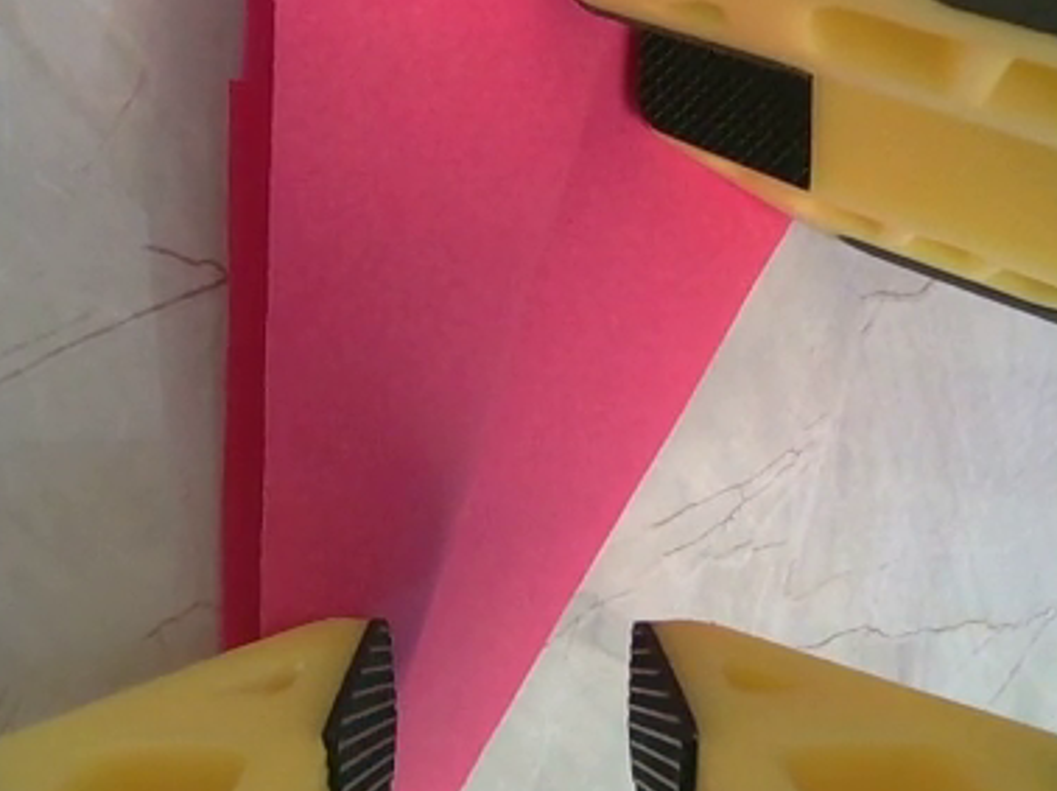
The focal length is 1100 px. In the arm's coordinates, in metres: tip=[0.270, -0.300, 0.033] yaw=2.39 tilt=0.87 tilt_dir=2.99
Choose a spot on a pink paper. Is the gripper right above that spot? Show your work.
Pink paper: at (507, 283)
Where the gripper would land: (396, 632)
Offset right in the image ≈ 0.013 m
Offset up in the image ≈ 0.033 m
Image right, in the arm's axes = (cos(yaw), sin(yaw)) = (cos(2.39), sin(2.39)) = (-0.731, 0.683)
Image up, in the arm's axes = (-sin(yaw), cos(yaw)) = (-0.683, -0.731)
Move = offset right × image right + offset up × image up = 0.013 × (-0.731, 0.683) + 0.033 × (-0.683, -0.731) = (-0.032, -0.015) m
New position = tip + move = (0.270, -0.300) + (-0.032, -0.015) = (0.238, -0.315) m
Distance to move = √((-0.032)² + (-0.015)²) = 0.035 m
Lined up (within 0.02 m)? 0.035 ≥ 0.02, so no
